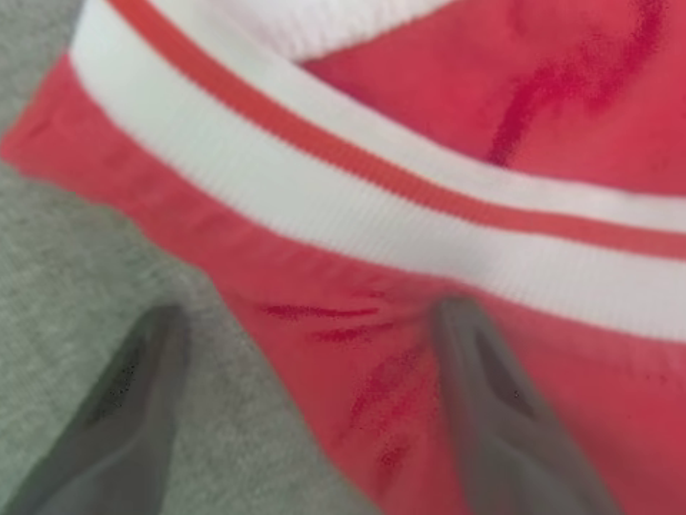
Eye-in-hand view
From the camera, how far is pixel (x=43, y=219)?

3.4 in.

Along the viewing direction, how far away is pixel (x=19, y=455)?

3.4 in.

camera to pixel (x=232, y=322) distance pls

3.6 in.

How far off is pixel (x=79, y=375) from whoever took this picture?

3.4 in.

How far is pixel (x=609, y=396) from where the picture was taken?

3.9 in.

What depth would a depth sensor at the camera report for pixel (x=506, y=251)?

3.8 in.

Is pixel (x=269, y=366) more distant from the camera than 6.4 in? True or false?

False.

